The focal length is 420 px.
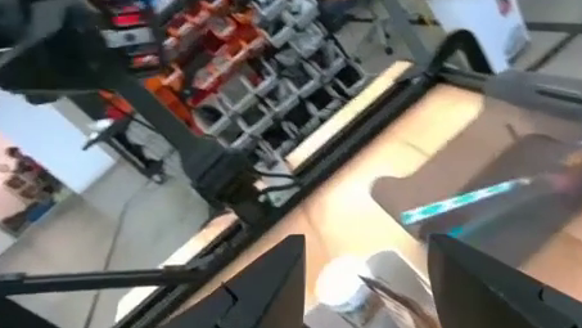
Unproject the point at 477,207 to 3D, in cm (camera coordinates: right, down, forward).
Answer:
(18.2, 4.3, 39.0)

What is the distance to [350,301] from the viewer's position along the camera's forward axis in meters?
0.292

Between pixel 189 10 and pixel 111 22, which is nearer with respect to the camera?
pixel 111 22

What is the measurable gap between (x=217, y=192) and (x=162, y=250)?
2.738 meters

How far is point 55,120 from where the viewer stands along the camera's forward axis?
456.3 cm

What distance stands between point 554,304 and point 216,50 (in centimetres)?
227.6

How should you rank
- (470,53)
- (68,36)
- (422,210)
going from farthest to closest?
1. (470,53)
2. (422,210)
3. (68,36)

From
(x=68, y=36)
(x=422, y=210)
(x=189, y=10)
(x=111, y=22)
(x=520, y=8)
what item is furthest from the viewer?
(x=520, y=8)

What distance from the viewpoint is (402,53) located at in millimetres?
3091

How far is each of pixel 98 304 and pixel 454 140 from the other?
138.55 inches

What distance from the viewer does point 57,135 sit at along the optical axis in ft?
15.144

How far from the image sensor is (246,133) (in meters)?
2.274

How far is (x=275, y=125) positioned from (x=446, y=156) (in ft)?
6.233

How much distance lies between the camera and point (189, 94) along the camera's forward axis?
2.280m

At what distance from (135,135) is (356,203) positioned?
7.759 ft

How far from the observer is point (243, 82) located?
2.256 m

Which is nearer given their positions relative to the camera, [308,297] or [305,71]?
[308,297]

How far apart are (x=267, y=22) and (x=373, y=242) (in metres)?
1.870

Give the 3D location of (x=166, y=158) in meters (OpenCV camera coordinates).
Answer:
(-0.816, -0.032, 2.826)

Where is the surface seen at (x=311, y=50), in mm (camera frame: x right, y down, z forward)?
(115, -602, 2236)

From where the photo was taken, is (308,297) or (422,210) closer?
(422,210)

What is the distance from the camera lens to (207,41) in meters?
2.200

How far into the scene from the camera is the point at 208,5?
2.108 m
